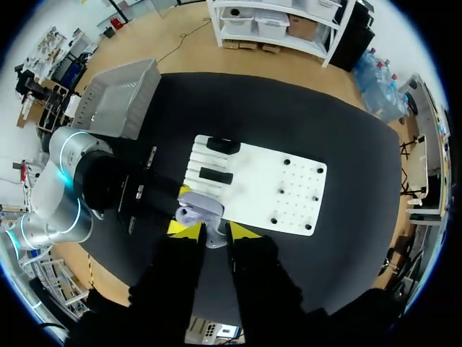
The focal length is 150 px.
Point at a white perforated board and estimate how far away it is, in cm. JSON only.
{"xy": [268, 191], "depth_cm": 28.8}
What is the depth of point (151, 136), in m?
0.351
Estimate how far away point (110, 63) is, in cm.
156.9
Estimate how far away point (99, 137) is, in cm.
38.4
